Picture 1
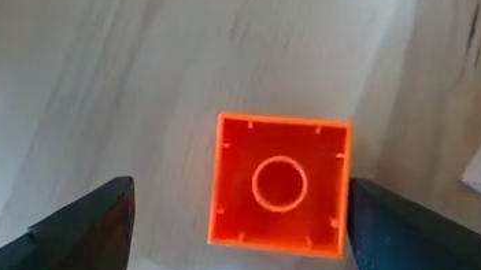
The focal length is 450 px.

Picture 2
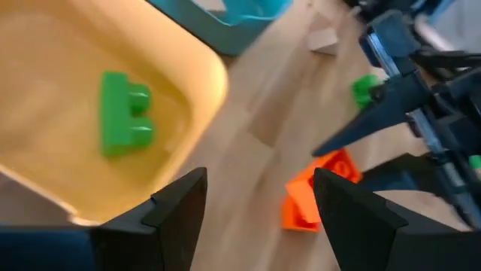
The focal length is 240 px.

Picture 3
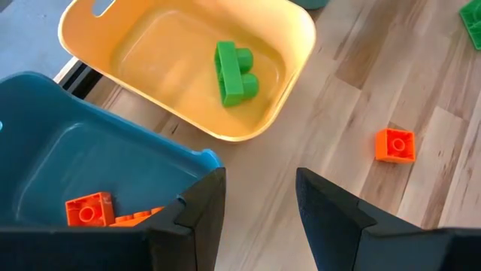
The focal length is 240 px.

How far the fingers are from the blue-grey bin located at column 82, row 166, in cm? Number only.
22.5

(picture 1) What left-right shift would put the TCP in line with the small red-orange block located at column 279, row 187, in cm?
0.9 right

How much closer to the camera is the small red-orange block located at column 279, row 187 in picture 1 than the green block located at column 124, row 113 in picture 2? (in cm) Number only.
7.5

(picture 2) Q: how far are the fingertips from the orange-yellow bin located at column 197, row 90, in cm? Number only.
13.6

